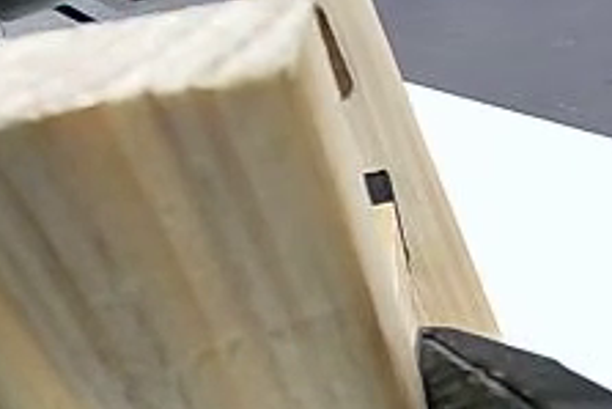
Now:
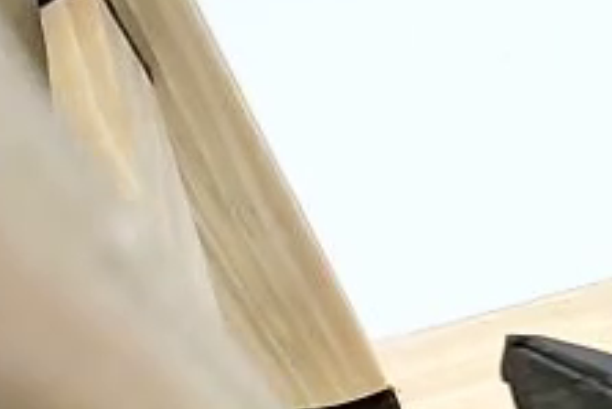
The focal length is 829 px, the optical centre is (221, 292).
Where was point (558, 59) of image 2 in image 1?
[611, 301]
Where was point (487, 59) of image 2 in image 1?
[548, 292]
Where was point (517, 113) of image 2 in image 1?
[569, 346]
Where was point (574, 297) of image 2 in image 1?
out of view
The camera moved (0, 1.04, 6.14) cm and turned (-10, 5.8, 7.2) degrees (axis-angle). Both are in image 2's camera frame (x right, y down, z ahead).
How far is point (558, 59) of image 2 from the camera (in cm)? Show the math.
Same point in image 1: (611, 301)
Lens distortion: small
Without the rotation = (611, 301) rotated by (10, -5.8, -7.2) degrees = (508, 115)
Disparity in y = 115 - 59 = 56 px
Pixels from centre = 115 - 292 = -177 px
Depth = (focal length * move down - pixels from centre * move ahead) / disparity = (829 * 1.04 - (-177) * 6.14) / 56 = (862.16 - (-1086.78)) / 56 = 1948.94 / 56 = 34.8 cm
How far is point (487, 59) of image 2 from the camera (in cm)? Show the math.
Same point in image 1: (548, 292)
Lens distortion: small
Without the rotation = (548, 292) rotated by (10, -5.8, -7.2) degrees = (448, 113)
Disparity in y = 113 - 59 = 54 px
Pixels from centre = 113 - 292 = -179 px
Depth = (focal length * move down - pixels from centre * move ahead) / disparity = (829 * 1.04 - (-179) * 6.14) / 54 = (862.16 - (-1099.06)) / 54 = 1961.22 / 54 = 36.3 cm
